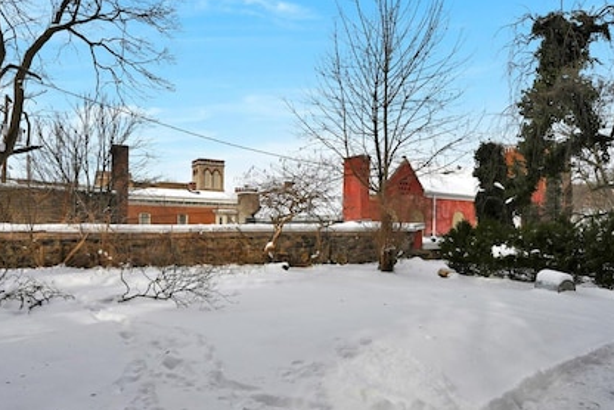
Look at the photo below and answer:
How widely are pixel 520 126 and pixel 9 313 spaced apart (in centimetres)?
1343

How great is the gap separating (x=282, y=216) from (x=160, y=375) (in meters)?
8.57

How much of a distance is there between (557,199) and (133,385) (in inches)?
667

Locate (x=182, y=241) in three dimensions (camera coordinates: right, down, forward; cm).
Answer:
(-297, 90, 1168)

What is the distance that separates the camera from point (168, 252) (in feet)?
37.7

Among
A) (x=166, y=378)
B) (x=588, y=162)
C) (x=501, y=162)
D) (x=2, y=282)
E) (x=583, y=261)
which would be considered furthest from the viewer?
(x=501, y=162)

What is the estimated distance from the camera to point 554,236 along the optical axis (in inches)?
422

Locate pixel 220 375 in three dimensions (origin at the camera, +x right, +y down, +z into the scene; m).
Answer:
(-0.69, 1.38, 3.78)

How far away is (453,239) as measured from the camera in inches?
502

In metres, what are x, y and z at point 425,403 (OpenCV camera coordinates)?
(0.85, 1.42, 3.21)

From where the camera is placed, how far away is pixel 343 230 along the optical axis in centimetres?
1335

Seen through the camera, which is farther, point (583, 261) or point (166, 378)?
point (583, 261)

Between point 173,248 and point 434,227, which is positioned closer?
point 173,248

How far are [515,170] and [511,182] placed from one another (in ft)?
1.62

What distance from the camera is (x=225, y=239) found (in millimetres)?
12095

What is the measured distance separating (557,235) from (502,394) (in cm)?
838

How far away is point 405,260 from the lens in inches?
552

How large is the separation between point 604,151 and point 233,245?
40.9 feet

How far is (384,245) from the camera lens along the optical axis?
1183 centimetres

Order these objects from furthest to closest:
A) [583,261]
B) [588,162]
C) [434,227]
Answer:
[434,227] → [588,162] → [583,261]

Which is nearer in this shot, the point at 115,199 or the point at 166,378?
the point at 166,378

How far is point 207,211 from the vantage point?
104 feet

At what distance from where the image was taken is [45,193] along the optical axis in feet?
64.4
